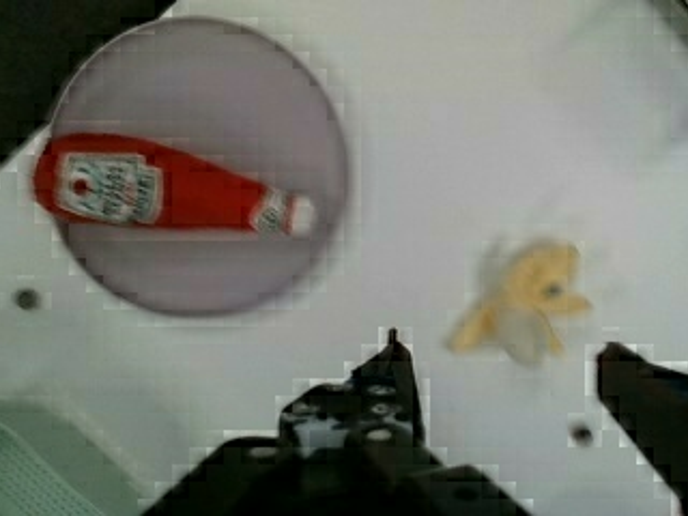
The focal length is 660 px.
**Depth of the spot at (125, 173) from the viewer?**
48.9 centimeters

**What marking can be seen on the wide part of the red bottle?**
A pale label with dark lettering

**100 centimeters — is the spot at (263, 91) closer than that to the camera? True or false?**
True

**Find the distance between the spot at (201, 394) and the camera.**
54.9 centimeters

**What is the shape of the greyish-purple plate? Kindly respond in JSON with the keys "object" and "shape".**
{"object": "plate", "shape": "round"}

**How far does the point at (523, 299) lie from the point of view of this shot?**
53.9 centimeters

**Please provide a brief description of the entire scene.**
A red bottle lies on its side on a greyish-purple plate, which rests on a pale surface. To the right is a small, blurry yellow object, and part of a light green item is visible in the lower left corner. Black gripper parts extend into view from the bottom and right edges.

